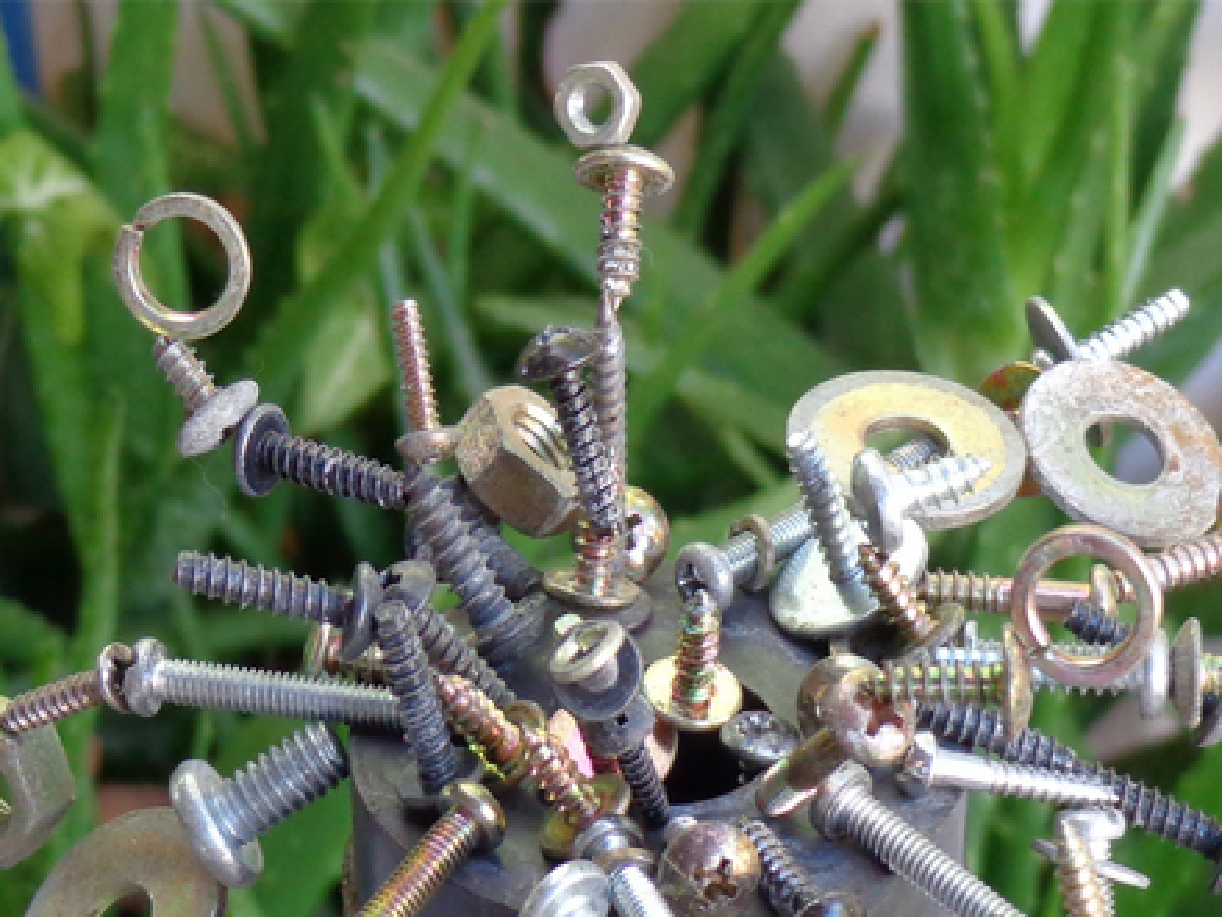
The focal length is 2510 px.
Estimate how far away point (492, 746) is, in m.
0.20
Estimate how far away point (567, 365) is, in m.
0.20
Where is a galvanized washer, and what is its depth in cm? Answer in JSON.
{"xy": [79, 910], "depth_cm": 21.4}
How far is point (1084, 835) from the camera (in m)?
0.20
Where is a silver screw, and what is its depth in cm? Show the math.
Pixel: (254, 801)
Edges: (190, 843), (337, 740)
Apparent size = sqrt((337 - 190)^2 + (843 - 740)^2) = 179 px
Physical size ≈ 1.5 cm
Distance = focal length * physical size / apparent size = 2510 * 1.5 / 179 = 21.0 cm
